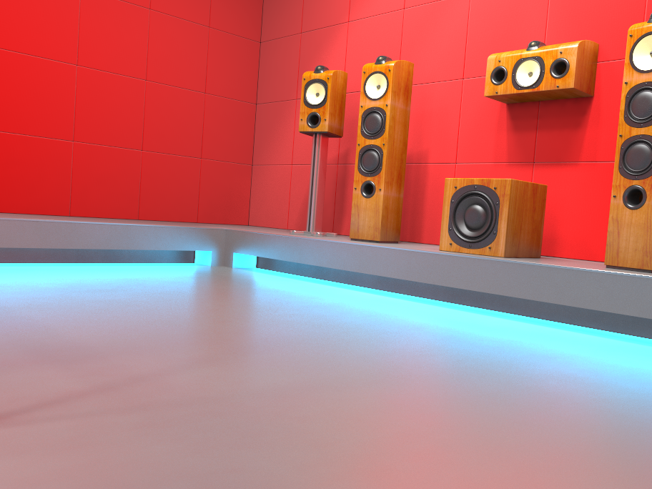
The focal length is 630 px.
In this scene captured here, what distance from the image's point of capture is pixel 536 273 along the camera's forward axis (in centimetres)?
260

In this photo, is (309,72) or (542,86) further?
(309,72)

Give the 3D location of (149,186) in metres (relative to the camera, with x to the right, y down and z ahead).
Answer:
(-1.29, -0.42, 4.62)

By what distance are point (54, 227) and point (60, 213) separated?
2.85 feet

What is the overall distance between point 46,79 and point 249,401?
351cm

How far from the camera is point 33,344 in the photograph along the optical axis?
161 cm

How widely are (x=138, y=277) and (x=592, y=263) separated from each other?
2222 millimetres

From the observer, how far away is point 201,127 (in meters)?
4.89

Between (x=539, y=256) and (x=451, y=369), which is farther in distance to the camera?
(x=539, y=256)

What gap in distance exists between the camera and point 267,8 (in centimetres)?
515

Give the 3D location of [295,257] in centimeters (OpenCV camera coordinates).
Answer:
(-18, 8, 365)

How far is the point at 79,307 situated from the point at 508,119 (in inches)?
98.8

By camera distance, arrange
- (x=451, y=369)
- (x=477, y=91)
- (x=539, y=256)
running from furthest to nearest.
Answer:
(x=477, y=91)
(x=539, y=256)
(x=451, y=369)

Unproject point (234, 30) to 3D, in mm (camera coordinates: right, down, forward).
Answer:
(-721, -1691, 5022)

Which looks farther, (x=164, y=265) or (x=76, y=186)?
(x=76, y=186)

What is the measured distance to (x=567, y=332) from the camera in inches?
96.9

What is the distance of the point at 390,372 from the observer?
1600 millimetres

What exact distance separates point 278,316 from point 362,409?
1.09 m

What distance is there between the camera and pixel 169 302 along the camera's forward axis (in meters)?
2.48

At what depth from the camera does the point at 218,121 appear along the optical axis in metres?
4.99

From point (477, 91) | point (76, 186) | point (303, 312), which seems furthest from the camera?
point (76, 186)

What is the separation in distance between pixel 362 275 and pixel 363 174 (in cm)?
57

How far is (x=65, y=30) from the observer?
4.11 metres
